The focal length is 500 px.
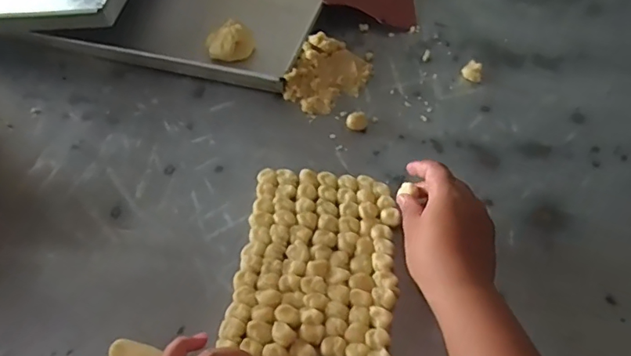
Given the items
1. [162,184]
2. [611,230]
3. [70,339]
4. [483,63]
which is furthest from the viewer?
[483,63]

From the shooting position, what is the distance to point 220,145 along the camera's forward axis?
58.4 centimetres

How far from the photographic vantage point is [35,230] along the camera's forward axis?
0.53m

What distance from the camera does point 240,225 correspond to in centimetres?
51.5

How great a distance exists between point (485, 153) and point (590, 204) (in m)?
0.12

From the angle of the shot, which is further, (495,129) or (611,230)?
(495,129)

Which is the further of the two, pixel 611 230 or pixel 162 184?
pixel 162 184

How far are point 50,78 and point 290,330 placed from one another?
45.6 centimetres

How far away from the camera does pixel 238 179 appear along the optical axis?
552mm

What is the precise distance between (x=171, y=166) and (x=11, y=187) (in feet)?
0.57

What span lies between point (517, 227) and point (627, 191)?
0.13 m

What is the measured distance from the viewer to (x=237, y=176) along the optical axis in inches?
21.85

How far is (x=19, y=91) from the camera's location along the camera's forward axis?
2.058 feet

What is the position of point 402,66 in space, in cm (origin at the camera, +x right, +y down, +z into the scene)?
(11.4, -14.5, 65.7)

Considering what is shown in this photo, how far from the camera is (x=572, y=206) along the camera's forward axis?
0.52 metres

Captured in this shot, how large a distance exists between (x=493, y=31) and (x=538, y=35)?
5.8 cm

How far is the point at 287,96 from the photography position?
2.028ft

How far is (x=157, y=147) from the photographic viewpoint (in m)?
0.59

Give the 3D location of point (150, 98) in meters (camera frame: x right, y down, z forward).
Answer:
(-0.207, -0.100, 0.634)

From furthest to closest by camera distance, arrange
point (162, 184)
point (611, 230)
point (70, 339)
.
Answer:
point (162, 184)
point (611, 230)
point (70, 339)

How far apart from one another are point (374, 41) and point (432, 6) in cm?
11.0

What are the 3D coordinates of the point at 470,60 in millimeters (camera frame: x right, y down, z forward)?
(197, -149, 641)
